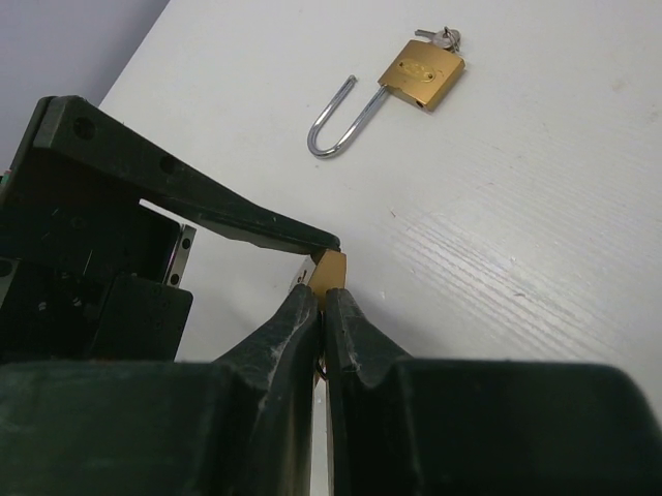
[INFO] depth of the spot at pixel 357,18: 15.6 in
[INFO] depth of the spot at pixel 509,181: 11.0 in
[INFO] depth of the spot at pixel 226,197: 6.7 in
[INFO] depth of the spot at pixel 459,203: 11.5 in
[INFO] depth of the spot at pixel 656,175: 9.4 in
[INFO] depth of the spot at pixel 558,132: 10.8 in
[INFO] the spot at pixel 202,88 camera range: 19.1 in
